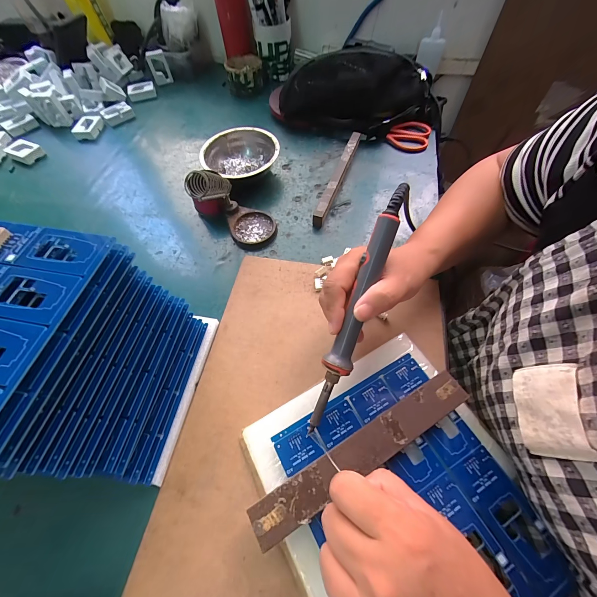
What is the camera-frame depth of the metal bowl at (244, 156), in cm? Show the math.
Opposite edges: (199, 159), (280, 148)
Real span across the line of sight ≈ 14.1 cm
Span in the image = √((280 − 199)² + (159 − 148)²) = 82 px
Focal length ≈ 270 px
Depth = focal length × real span ÷ span in the image = 270 × 14.1 ÷ 82 = 46.4 cm
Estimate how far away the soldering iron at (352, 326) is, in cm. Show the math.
Opposite edges: (405, 182), (312, 430)
Real span across the line of sight ≈ 22.6 cm
Span in the image = √((405 − 312)² + (430 − 182)²) = 265 px
Depth = focal length × real span ÷ span in the image = 270 × 22.6 ÷ 265 = 23.0 cm
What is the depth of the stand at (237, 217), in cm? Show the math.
Opposite edges: (187, 174), (268, 243)
Real span across the line of sight ≈ 14.7 cm
Span in the image = √((268 − 187)² + (243 − 174)²) = 106 px
Depth = focal length × real span ÷ span in the image = 270 × 14.7 ÷ 106 = 37.4 cm
